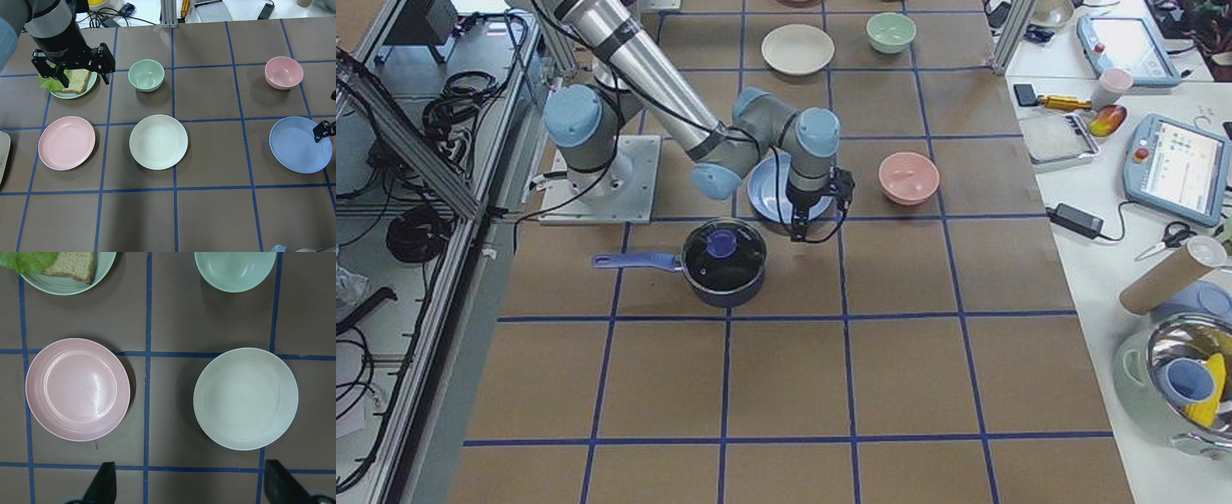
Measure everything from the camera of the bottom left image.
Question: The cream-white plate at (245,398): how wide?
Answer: ~20.1 centimetres

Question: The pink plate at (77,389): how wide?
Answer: ~20.7 centimetres

